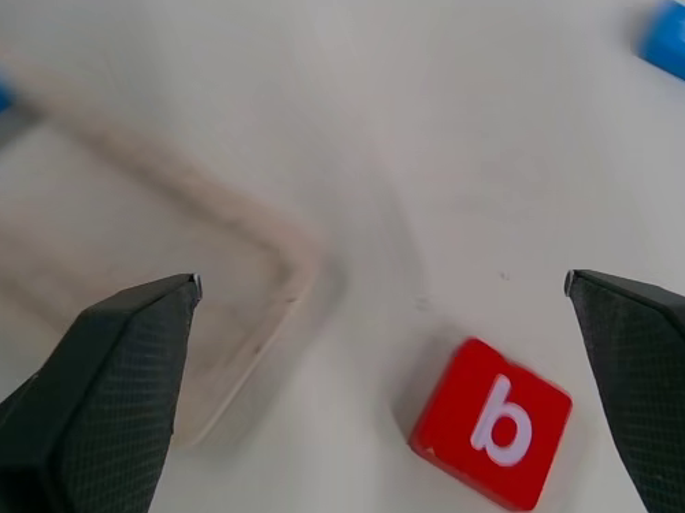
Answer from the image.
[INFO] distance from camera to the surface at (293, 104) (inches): 6.8
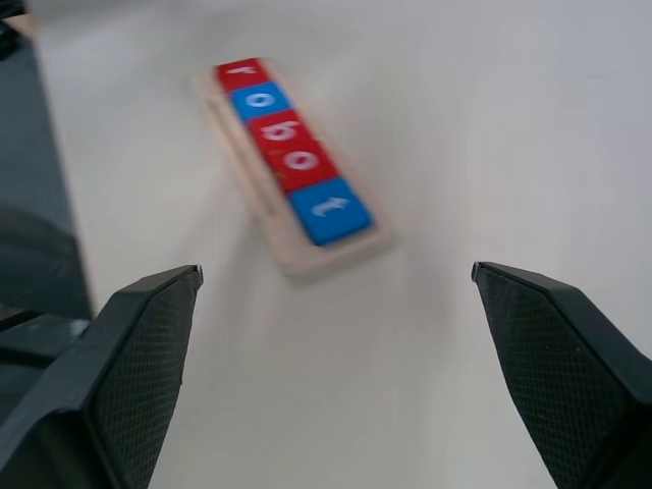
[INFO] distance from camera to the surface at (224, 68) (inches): 10.9
